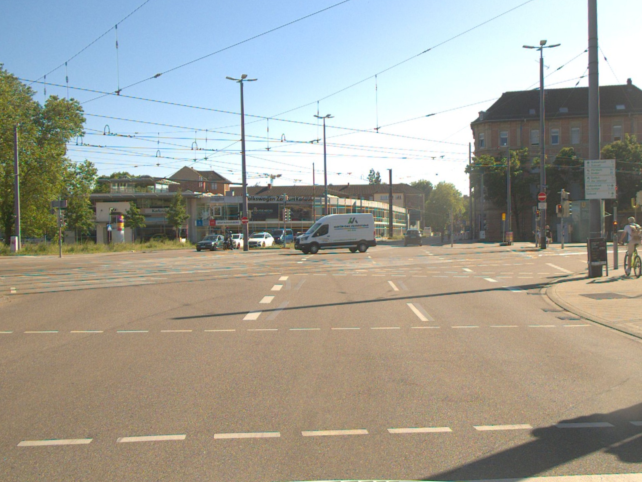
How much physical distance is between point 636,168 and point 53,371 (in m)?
78.9

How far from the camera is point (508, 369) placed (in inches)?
301

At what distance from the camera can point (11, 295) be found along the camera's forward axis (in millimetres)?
16845

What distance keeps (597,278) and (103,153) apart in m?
23.7

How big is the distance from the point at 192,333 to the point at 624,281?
13751 millimetres

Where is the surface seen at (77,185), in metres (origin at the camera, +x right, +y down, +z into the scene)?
(-27.83, -6.05, 76.36)

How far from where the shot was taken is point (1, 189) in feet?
224

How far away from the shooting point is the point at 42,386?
6.79 metres

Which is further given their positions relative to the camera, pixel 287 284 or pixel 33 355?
pixel 287 284

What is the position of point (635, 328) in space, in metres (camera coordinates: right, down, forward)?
(5.25, 1.39, 10.87)

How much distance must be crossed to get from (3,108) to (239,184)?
3062 centimetres

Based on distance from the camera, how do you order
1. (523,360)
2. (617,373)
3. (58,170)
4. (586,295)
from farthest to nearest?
(58,170) → (586,295) → (523,360) → (617,373)

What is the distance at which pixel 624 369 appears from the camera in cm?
764

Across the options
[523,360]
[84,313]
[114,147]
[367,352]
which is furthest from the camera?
[114,147]

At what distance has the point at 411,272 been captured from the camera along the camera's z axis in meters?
24.2

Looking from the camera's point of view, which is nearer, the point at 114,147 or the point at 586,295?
the point at 586,295

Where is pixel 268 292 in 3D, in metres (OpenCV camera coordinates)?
(-1.37, 1.29, 17.34)

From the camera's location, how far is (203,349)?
29.7 ft

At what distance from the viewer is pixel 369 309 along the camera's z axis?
13.7 metres

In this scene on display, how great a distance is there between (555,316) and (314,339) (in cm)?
545

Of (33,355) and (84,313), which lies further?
(84,313)

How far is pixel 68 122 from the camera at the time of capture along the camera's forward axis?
76268 millimetres

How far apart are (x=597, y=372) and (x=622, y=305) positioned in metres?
7.18
